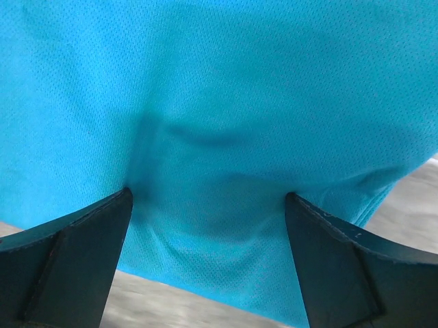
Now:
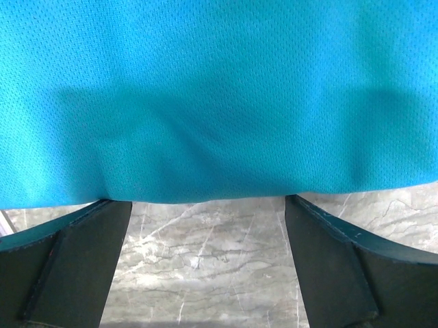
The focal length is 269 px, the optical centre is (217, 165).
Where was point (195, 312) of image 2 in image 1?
hidden
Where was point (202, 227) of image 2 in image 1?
hidden
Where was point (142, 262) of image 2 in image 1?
hidden
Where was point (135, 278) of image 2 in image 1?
hidden
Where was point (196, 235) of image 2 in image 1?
hidden
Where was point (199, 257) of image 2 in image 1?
hidden
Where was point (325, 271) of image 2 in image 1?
on the gripper
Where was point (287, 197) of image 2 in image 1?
on the gripper
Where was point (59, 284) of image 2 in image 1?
on the gripper
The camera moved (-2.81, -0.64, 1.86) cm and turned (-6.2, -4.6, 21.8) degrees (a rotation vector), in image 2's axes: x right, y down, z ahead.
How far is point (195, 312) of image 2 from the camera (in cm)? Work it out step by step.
Same point in image 1: hidden, so can't triangulate
Depth by eye ≈ 20.9 cm
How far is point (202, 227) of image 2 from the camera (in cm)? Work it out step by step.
Same point in image 1: hidden, so can't triangulate
Depth by eye ≈ 16.7 cm
